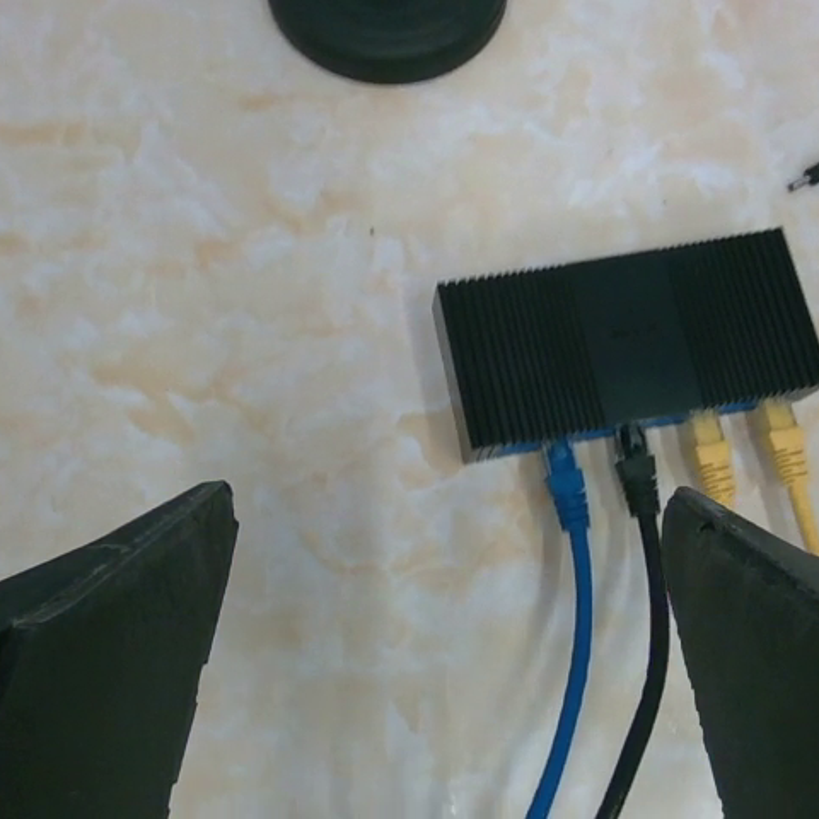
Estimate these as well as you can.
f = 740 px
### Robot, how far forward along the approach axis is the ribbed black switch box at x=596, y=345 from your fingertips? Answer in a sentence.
Moving straight along its axis, the tool tip reaches the level of the ribbed black switch box at x=596, y=345 after 113 millimeters.

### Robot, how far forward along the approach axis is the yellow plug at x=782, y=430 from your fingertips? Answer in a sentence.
Moving straight along its axis, the tool tip reaches the level of the yellow plug at x=782, y=430 after 92 millimeters.

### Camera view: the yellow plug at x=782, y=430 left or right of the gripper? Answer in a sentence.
With respect to the fingers, the yellow plug at x=782, y=430 is located on the right.

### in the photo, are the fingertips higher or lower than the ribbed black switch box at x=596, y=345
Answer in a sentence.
In the photo, the fingertips appear lower than the ribbed black switch box at x=596, y=345.

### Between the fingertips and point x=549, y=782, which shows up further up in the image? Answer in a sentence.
The fingertips are further up in the image.

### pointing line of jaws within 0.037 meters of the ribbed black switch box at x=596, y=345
no

